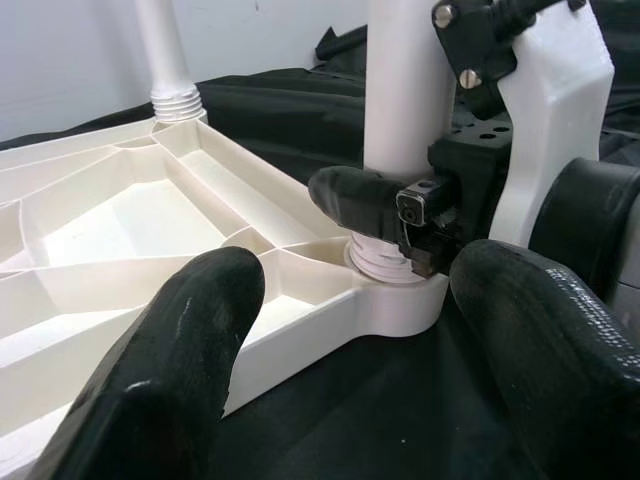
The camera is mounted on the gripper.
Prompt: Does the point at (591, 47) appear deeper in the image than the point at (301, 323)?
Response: No.

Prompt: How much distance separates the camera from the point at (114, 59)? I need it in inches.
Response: 19.3

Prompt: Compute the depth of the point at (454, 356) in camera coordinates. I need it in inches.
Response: 5.8

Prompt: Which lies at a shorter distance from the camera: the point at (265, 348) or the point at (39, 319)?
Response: point at (265, 348)

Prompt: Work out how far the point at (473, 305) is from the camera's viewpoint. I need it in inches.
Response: 3.5

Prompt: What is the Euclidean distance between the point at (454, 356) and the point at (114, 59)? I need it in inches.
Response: 20.8

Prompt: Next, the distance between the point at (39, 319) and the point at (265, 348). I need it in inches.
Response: 4.0

